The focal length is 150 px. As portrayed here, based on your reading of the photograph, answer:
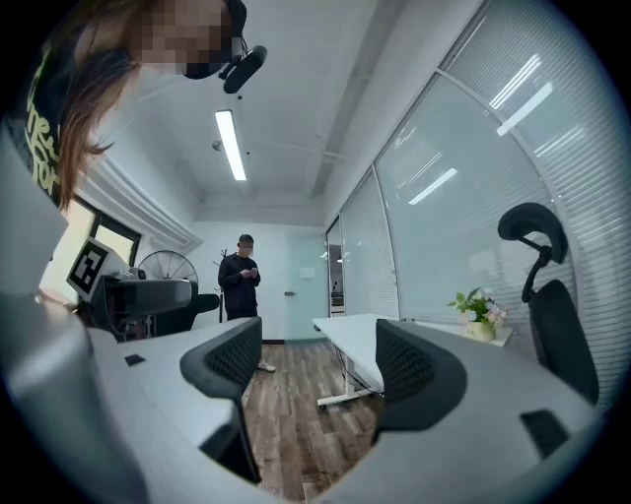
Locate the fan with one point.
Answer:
[169, 267]

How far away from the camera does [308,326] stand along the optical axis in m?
2.467

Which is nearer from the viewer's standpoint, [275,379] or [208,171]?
[275,379]

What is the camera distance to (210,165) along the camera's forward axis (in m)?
2.230

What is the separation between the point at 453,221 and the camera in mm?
619

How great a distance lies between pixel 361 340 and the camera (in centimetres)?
60.2

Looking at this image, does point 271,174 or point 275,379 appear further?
point 271,174

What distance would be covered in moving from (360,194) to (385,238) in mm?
729

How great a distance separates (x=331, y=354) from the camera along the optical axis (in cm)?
191.0

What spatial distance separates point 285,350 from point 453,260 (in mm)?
2463

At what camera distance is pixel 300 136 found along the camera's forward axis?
6.575ft

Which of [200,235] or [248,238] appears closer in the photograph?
[248,238]

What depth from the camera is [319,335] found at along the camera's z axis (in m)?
2.456

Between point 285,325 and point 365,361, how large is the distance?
2.368m

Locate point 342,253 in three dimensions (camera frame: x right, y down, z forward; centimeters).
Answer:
(38.4, 9.1, 215.8)

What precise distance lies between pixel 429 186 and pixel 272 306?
2.673 meters

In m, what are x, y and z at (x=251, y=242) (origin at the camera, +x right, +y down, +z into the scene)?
(-0.742, -0.053, 1.626)

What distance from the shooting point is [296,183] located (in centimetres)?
307.2
